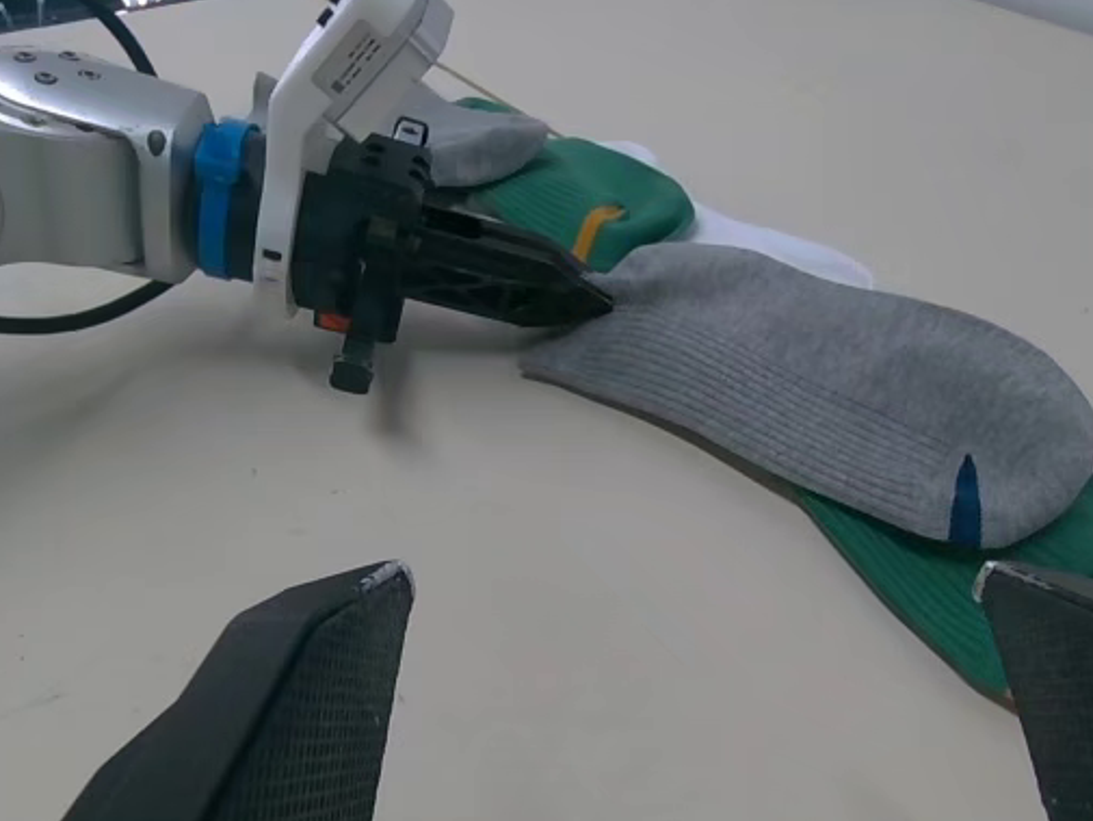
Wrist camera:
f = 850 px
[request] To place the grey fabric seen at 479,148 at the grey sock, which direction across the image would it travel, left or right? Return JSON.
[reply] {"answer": "right"}
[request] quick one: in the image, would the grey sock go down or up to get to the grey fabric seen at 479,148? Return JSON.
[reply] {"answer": "up"}
